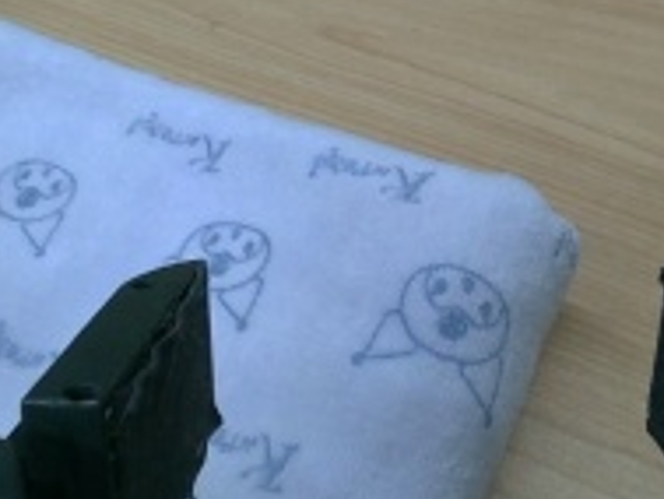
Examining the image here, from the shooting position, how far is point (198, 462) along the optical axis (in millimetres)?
95

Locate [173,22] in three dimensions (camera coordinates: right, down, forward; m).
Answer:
(-0.051, -0.074, 0.252)

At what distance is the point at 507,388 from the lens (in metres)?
0.139

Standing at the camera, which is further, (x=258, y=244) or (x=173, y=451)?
(x=258, y=244)

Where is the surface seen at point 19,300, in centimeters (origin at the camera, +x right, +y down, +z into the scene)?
(-6.5, 1.1, 16.2)

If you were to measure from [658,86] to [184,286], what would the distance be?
0.551 ft

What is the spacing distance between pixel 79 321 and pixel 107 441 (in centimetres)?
9.5

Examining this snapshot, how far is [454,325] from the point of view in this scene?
0.136 meters

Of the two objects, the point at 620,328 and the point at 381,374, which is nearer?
the point at 381,374

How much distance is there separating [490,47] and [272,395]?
138 millimetres

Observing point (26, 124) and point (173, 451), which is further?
point (26, 124)

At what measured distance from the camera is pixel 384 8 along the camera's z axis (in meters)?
0.243

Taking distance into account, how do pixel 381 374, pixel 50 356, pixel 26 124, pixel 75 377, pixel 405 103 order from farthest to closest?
pixel 405 103 → pixel 26 124 → pixel 50 356 → pixel 381 374 → pixel 75 377

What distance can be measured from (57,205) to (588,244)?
0.408 feet

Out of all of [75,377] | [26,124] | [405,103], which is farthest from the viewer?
[405,103]

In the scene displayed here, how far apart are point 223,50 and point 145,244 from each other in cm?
9.7

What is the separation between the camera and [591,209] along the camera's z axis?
0.188 m

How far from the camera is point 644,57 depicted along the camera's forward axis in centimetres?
21.7

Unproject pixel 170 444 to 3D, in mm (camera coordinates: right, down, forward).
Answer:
(-18, 21, 84)

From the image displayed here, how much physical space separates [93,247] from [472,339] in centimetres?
8.4

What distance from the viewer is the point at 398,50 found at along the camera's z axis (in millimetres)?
231

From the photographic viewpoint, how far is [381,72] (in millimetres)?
227

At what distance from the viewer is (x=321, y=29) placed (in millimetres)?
241
